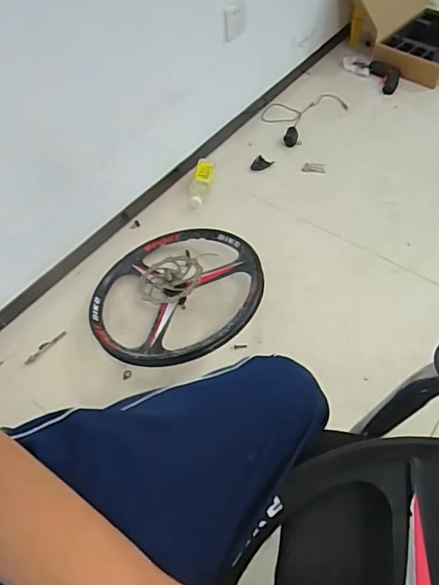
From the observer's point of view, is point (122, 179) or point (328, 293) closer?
point (328, 293)

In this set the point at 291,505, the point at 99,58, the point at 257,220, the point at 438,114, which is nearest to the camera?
the point at 291,505

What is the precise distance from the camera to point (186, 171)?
4.692ft

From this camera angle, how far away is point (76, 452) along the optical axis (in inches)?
16.29

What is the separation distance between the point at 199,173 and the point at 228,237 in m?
0.286

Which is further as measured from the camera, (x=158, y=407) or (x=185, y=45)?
(x=185, y=45)

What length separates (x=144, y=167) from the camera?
1273 millimetres

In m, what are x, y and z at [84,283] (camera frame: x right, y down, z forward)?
(-0.349, -0.023, 1.203)

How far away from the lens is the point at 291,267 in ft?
3.972

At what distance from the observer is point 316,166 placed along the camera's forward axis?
1.394 meters

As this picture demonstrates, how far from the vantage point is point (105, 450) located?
0.411 metres

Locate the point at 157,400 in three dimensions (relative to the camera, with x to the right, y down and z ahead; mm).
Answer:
(-62, 108, 468)

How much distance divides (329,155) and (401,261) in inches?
17.83

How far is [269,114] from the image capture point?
5.163 ft

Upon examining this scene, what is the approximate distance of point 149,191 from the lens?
4.438ft

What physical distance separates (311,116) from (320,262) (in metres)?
0.660

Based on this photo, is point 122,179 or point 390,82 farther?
point 390,82

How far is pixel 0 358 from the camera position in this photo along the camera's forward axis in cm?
107.4

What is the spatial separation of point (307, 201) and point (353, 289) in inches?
14.40

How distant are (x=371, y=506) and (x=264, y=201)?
3.508 feet

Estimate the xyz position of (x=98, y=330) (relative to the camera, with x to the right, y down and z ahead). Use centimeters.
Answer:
(-27.3, 8.6, 104.8)

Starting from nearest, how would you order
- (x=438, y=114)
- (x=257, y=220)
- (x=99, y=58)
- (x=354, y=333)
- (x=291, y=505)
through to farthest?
(x=291, y=505), (x=99, y=58), (x=354, y=333), (x=257, y=220), (x=438, y=114)

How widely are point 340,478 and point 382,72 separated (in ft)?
5.222
